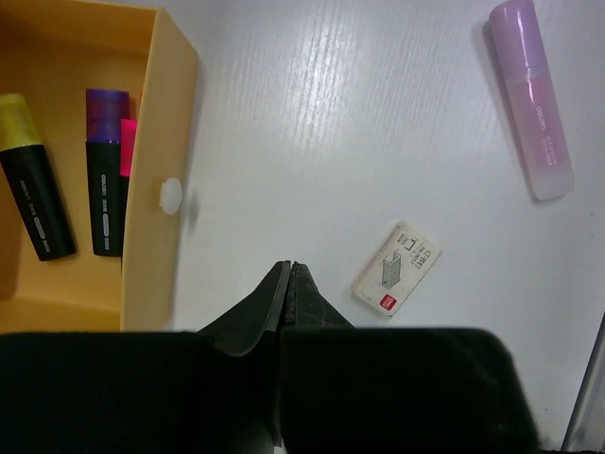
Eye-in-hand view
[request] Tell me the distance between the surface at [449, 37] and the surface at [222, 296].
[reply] Approx. 22.1 cm.
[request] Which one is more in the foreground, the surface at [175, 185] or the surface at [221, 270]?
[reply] The surface at [175, 185].
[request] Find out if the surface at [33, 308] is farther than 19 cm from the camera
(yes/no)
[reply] Yes.
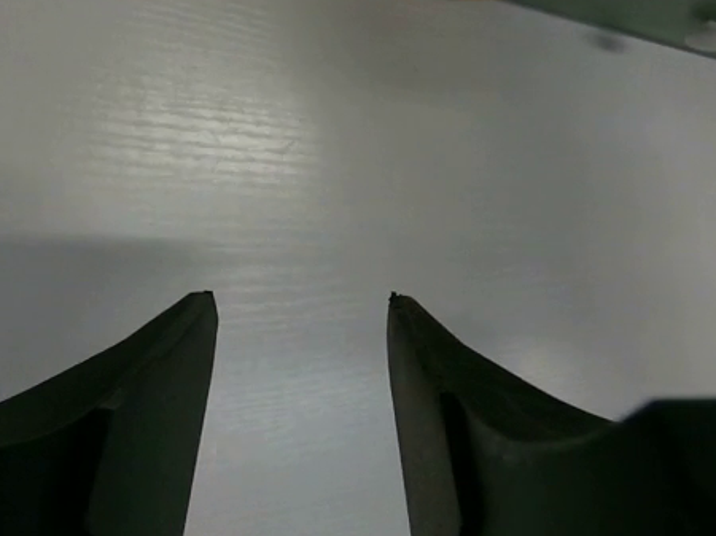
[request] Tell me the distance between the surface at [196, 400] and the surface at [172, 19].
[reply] Approx. 12.8 cm.
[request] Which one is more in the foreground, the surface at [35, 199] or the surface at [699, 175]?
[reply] The surface at [35, 199].
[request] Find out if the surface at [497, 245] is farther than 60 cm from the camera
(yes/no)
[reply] No.
